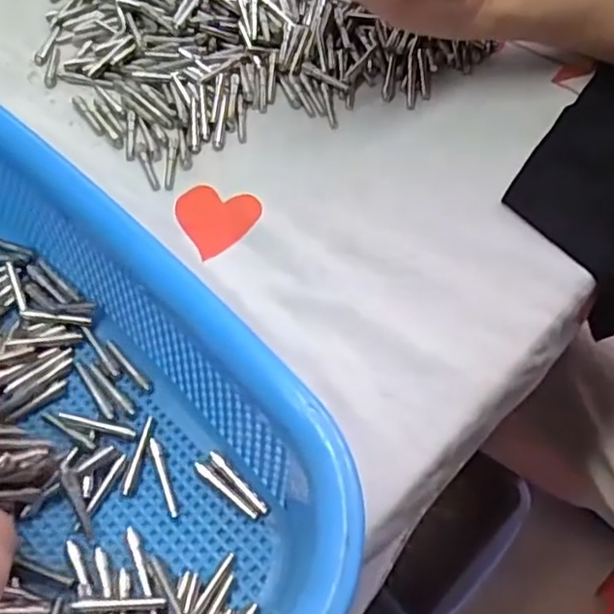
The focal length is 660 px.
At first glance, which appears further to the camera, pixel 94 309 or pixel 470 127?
pixel 470 127

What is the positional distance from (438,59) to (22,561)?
297 mm

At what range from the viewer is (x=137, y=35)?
0.343 metres

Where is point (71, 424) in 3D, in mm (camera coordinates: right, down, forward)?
(-89, 43, 252)

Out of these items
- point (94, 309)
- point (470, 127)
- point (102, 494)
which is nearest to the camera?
point (102, 494)

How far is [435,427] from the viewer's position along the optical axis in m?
0.261

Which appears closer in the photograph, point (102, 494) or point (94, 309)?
point (102, 494)

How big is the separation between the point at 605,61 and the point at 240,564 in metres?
0.290

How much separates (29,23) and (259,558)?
318 mm

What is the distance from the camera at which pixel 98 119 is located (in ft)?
1.082

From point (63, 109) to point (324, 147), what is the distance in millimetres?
139

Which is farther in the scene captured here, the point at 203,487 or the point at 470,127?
the point at 470,127

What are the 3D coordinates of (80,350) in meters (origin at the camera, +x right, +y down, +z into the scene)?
(-0.093, 0.016, 0.272)

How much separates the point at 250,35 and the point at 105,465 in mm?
230

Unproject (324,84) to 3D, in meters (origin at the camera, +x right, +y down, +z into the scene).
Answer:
(0.009, -0.117, 0.334)

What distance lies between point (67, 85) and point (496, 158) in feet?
0.744

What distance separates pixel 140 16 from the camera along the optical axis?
34.5 centimetres

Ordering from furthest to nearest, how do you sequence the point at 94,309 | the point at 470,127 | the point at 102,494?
the point at 470,127
the point at 94,309
the point at 102,494

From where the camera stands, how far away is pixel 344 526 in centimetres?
17.6

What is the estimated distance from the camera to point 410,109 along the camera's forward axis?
1.087ft

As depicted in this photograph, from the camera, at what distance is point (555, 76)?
33.6cm

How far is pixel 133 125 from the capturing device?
1.070 ft

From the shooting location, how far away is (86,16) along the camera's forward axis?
35.6cm
